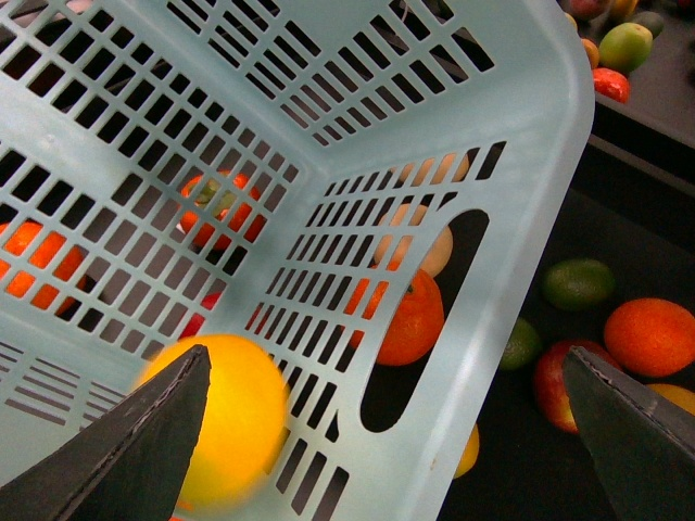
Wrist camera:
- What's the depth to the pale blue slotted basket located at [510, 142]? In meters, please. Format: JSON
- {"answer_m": 0.213}
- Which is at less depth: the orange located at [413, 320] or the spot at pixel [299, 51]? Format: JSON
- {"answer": "spot at pixel [299, 51]"}
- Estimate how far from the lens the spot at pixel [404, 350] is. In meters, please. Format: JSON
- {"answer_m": 0.390}
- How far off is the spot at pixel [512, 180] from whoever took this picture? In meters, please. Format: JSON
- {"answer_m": 0.196}
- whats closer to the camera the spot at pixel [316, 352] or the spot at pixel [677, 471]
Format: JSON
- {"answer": "spot at pixel [677, 471]"}
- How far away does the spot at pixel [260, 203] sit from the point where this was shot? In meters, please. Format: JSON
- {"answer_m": 0.343}
